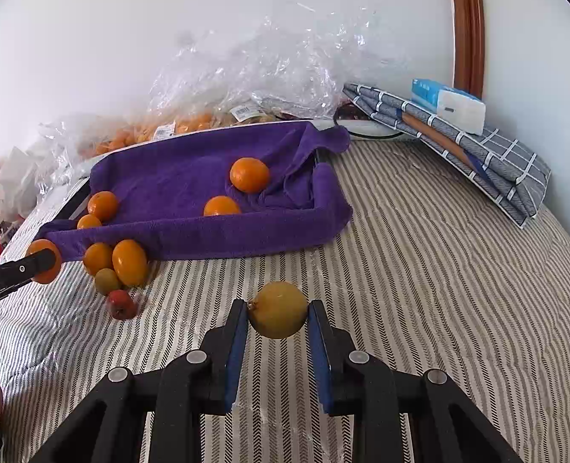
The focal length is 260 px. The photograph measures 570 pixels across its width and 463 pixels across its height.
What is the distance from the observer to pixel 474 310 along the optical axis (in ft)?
0.494

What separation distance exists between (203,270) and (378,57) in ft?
1.030

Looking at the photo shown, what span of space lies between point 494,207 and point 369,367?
0.925ft

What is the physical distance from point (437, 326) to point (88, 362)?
25.9 cm

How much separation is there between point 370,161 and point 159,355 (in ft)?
1.026

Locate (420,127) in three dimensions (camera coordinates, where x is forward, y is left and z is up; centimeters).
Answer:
(28.2, -17.3, 13.4)

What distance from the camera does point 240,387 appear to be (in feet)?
0.435

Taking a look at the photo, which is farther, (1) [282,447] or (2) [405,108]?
(2) [405,108]

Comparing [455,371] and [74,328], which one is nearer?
[455,371]

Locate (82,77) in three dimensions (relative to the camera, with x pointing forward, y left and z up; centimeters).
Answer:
(39.6, 47.3, 37.1)

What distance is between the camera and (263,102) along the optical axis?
37.2 cm

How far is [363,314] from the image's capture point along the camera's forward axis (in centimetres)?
16.4

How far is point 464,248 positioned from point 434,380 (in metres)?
0.178

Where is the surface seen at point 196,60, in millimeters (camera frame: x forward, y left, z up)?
(410, 168, 335)

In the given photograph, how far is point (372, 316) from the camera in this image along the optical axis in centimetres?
16.1

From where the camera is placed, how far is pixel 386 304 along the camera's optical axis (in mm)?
167

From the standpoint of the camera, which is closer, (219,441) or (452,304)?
(219,441)

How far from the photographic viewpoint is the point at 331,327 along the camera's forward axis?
95mm

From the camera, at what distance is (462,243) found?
19.9 centimetres

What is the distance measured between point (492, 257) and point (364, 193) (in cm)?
14.8

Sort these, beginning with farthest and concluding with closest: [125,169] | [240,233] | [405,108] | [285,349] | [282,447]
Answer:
[125,169], [405,108], [240,233], [285,349], [282,447]

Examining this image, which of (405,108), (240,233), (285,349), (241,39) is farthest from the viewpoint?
(241,39)

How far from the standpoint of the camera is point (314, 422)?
0.114 m
